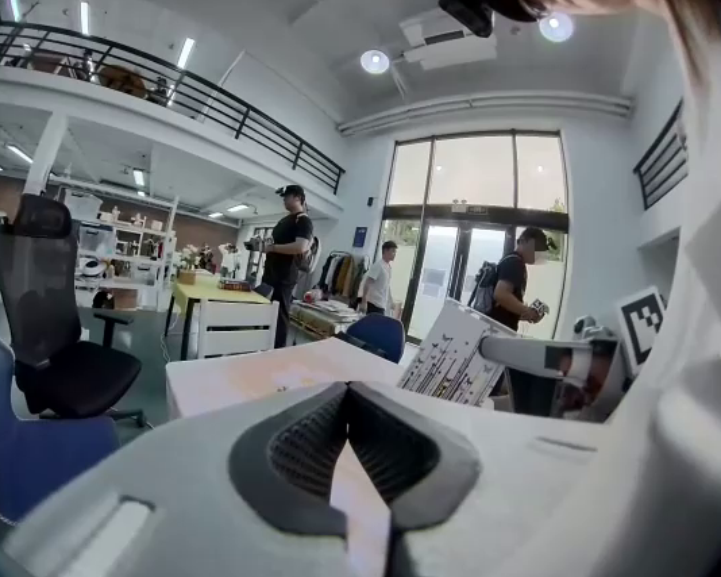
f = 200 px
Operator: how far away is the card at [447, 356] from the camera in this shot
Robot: about 20.7 centimeters
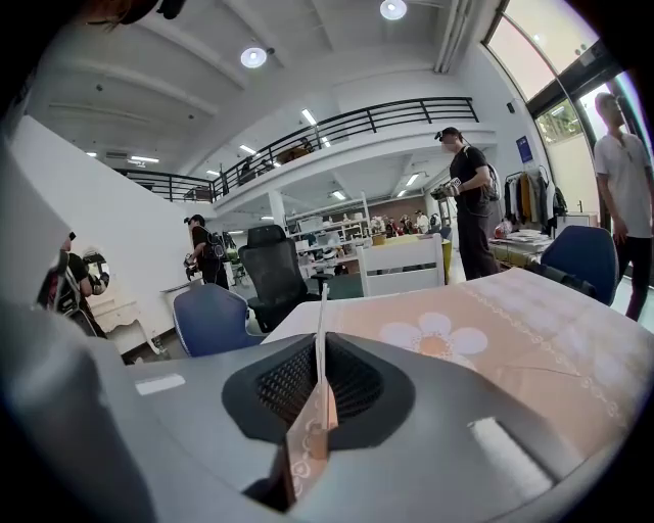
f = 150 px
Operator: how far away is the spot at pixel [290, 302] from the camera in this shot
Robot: about 130.4 centimeters
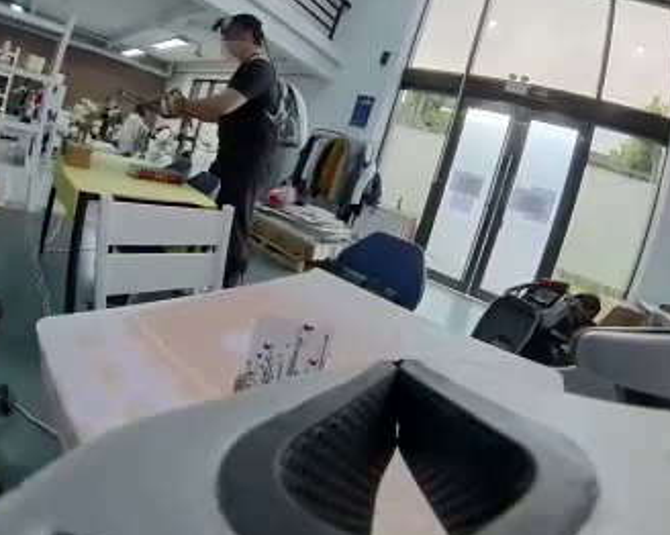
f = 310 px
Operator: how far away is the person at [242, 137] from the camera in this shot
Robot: about 164.1 centimeters
